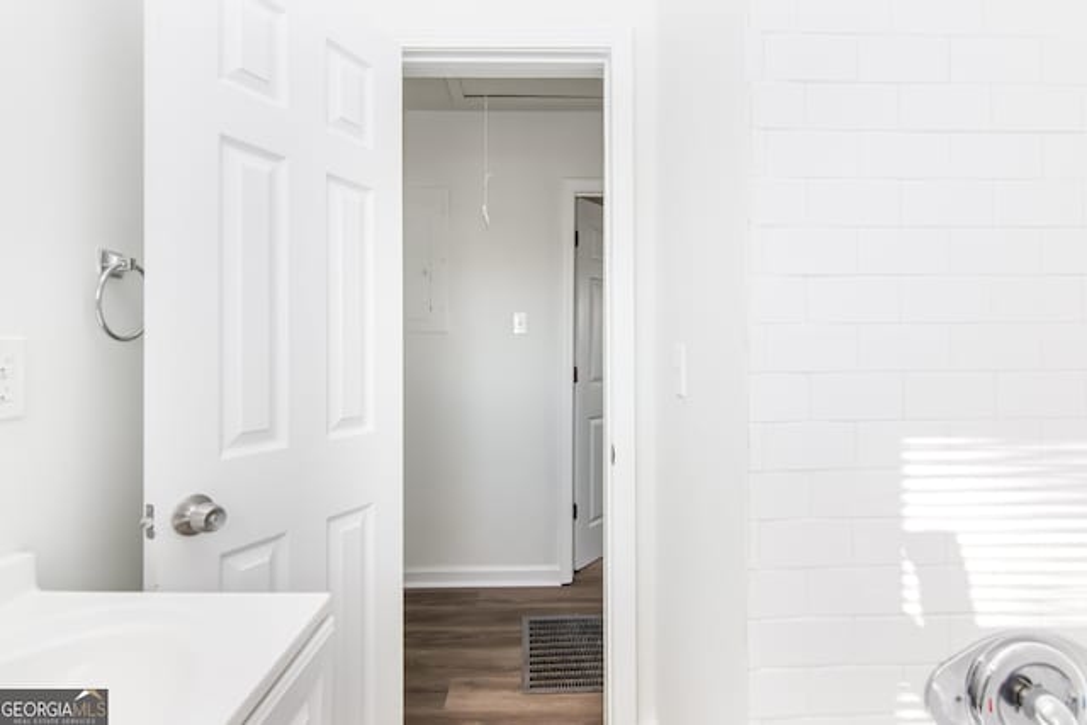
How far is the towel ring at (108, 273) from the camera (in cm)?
110.7
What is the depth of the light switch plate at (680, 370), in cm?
131.1
